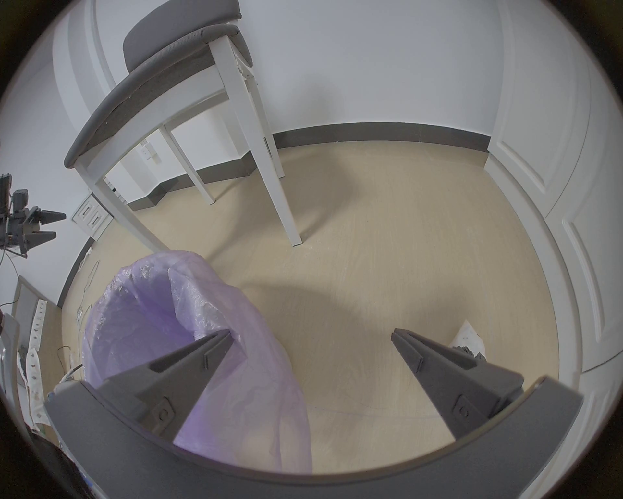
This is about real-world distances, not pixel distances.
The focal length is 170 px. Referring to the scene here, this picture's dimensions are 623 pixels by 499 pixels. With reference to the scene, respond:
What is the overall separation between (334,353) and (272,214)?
1.379ft

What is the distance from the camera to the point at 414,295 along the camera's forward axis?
0.29 meters

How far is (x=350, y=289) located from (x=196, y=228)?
1.987 feet

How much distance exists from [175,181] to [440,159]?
1471 millimetres

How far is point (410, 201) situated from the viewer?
43.8 cm

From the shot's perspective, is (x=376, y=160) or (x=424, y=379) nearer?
(x=424, y=379)

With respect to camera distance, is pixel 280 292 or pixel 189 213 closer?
pixel 280 292

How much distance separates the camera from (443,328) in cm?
24.2

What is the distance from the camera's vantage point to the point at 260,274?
39.4 centimetres

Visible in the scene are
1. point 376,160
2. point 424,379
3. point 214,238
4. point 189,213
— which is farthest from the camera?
point 189,213

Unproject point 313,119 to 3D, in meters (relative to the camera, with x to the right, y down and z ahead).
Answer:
(0.015, -0.646, 0.709)

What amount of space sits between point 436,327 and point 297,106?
3.225 feet

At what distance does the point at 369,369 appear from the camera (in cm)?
23.8

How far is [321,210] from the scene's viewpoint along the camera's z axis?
0.48 meters

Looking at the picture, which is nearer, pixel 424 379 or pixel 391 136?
pixel 424 379

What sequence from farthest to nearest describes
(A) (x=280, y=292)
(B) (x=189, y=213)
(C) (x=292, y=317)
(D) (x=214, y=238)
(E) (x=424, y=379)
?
(B) (x=189, y=213) → (D) (x=214, y=238) → (A) (x=280, y=292) → (C) (x=292, y=317) → (E) (x=424, y=379)

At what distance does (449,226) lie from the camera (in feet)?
1.19

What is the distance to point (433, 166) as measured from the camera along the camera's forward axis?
20.64 inches

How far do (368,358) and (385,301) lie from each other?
4.30 inches

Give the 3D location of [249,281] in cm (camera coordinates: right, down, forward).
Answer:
(-15.0, 7.6, 38.9)

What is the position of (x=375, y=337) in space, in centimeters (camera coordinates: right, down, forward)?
(11.5, 15.4, 26.7)

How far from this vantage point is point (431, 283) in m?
0.30

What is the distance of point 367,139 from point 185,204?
99.7 centimetres
